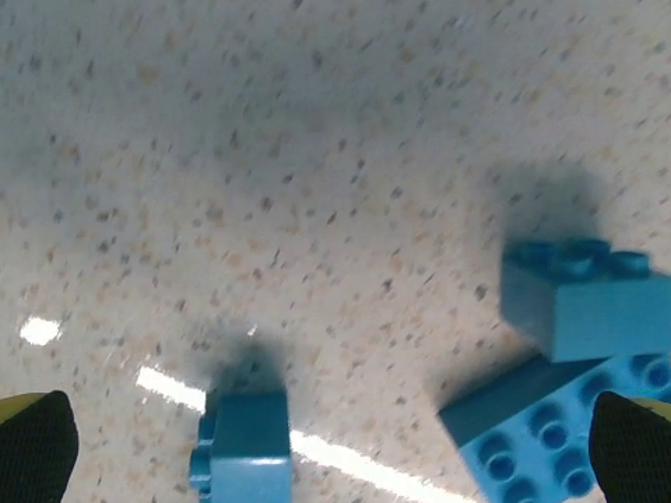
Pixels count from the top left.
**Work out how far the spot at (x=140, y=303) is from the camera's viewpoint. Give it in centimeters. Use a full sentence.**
The spot at (x=140, y=303) is at a depth of 14.9 cm.

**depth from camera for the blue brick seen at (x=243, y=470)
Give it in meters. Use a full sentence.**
Looking through the camera, the blue brick seen at (x=243, y=470) is about 0.128 m away.

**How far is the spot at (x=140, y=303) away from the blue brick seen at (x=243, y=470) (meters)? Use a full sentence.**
As the crow flies, the spot at (x=140, y=303) to the blue brick seen at (x=243, y=470) is 0.053 m.

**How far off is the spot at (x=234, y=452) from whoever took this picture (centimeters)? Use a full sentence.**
The spot at (x=234, y=452) is at a depth of 13.0 cm.

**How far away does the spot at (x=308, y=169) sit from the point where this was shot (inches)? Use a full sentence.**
The range from the camera to the spot at (x=308, y=169) is 5.8 in.

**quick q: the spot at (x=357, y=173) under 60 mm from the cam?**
Nope.

